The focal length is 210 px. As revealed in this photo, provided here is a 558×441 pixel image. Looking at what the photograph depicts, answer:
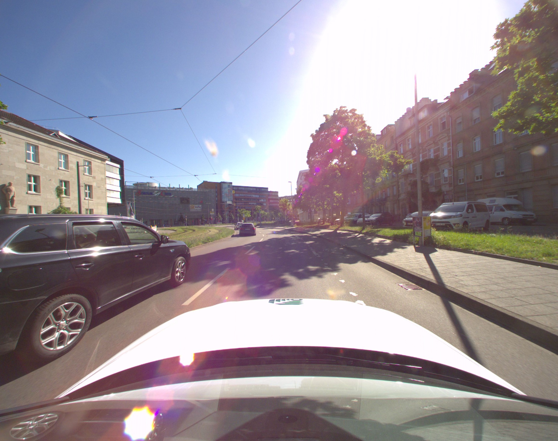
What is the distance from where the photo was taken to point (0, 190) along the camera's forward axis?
2124 centimetres

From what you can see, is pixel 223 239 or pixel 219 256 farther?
pixel 223 239

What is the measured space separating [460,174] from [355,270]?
30.5 metres

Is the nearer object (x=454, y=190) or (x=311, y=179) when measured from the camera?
(x=311, y=179)

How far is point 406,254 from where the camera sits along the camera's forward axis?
24.0ft

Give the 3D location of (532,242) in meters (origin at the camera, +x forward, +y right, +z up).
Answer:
(6.90, 8.24, -0.76)

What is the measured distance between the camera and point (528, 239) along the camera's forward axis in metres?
7.43

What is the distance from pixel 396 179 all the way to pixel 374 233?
33.4 metres

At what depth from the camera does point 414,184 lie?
35.3 meters

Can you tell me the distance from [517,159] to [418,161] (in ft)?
68.4

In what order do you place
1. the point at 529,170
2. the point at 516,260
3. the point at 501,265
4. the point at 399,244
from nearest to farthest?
1. the point at 501,265
2. the point at 516,260
3. the point at 399,244
4. the point at 529,170

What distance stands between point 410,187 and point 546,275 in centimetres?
3836

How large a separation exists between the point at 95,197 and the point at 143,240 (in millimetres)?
38112

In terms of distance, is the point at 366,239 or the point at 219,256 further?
the point at 366,239

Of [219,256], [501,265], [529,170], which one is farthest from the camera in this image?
[529,170]

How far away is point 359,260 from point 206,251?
7.37 meters

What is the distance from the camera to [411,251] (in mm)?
7742

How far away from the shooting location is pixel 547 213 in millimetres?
18243

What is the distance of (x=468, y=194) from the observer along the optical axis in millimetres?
25650

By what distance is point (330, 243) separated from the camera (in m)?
13.2

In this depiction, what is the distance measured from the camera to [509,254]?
578 centimetres

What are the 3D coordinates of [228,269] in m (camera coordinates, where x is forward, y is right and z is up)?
(6.50, -1.70, -1.53)

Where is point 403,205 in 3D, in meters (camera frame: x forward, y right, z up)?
(40.49, 23.42, 2.70)
